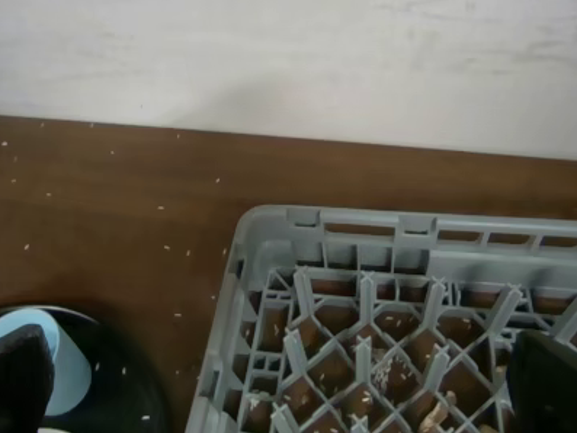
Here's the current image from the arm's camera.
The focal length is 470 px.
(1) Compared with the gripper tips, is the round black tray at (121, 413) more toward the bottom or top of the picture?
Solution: The round black tray at (121, 413) is nearer the bottom of the picture than the gripper tips.
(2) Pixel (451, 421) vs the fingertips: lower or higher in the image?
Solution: In the image, pixel (451, 421) appears lower than the fingertips.
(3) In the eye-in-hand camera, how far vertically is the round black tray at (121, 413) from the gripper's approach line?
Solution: In the wrist view, the vertical jog that puts the tool tip in line with the round black tray is 289 millimeters down.
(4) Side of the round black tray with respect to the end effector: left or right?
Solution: To line up with the round black tray, the gripper must shift left.
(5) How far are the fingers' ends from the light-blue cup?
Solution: Distance from the fingertips to the light-blue cup: 375 millimeters.
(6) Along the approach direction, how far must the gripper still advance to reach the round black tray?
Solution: Measured along the approach axis, the fingertips are short of the round black tray by 219 millimeters.
